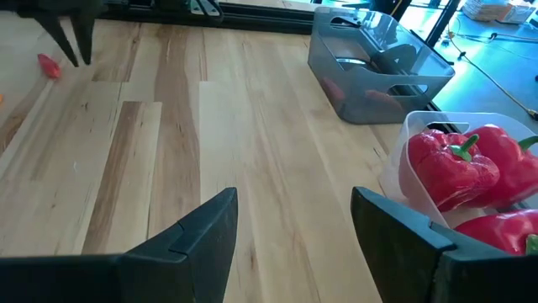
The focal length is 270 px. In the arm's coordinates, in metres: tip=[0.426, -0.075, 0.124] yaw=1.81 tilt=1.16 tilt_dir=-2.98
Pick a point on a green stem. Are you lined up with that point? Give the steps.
Green stem: at (525, 143)
Going straight down, the gripper lands at: (257, 302)
Gap right in the image ~ 0.229 m
Gap up in the image ~ 0.117 m
Image right, in the arm's axes = (cos(yaw), sin(yaw)) = (cos(1.81), sin(1.81)) = (-0.237, 0.972)
Image up, in the arm's axes = (-sin(yaw), cos(yaw)) = (-0.972, -0.237)
Move = gap right * image right + gap up * image up = 0.229 * (-0.237, 0.972) + 0.117 * (-0.972, -0.237) = (-0.168, 0.195) m
Target = tip + move = (0.426, -0.075) + (-0.168, 0.195) = (0.258, 0.120) m
Length of the move = sqrt((-0.168)**2 + 0.195**2) = 0.257 m
Lined up (within 0.02 m)? 0.257 >= 0.02, so no
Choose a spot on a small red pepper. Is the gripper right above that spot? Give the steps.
Small red pepper: at (508, 152)
Going straight down, the gripper lands at: (257, 302)
Gap right in the image ~ 0.205 m
Gap up in the image ~ 0.103 m
Image right, in the arm's axes = (cos(yaw), sin(yaw)) = (cos(1.81), sin(1.81)) = (-0.237, 0.972)
Image up, in the arm's axes = (-sin(yaw), cos(yaw)) = (-0.972, -0.237)
Move = gap right * image right + gap up * image up = 0.205 * (-0.237, 0.972) + 0.103 * (-0.972, -0.237) = (-0.149, 0.175) m
Target = tip + move = (0.426, -0.075) + (-0.149, 0.175) = (0.277, 0.100) m
Length of the move = sqrt((-0.149)**2 + 0.175**2) = 0.230 m
Lined up (within 0.02 m)? 0.230 >= 0.02, so no
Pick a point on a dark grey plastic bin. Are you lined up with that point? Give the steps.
Dark grey plastic bin: at (402, 68)
Going straight down, the gripper lands at: (257, 302)
Gap right in the image ~ 0.222 m
Gap up in the image ~ 0.357 m
Image right, in the arm's axes = (cos(yaw), sin(yaw)) = (cos(1.81), sin(1.81)) = (-0.237, 0.972)
Image up, in the arm's axes = (-sin(yaw), cos(yaw)) = (-0.972, -0.237)
Move = gap right * image right + gap up * image up = 0.222 * (-0.237, 0.972) + 0.357 * (-0.972, -0.237) = (-0.400, 0.131) m
Target = tip + move = (0.426, -0.075) + (-0.400, 0.131) = (0.026, 0.056) m
Length of the move = sqrt((-0.400)**2 + 0.131**2) = 0.421 m
Lined up (within 0.02 m)? 0.421 >= 0.02, so no
